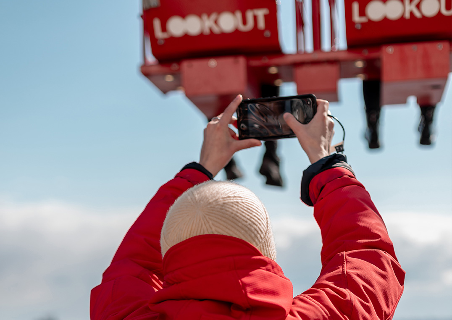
depth at the ribbed knit hat: 1.17 metres
the shoe at (426, 125) depth (from camera): 3.89 metres
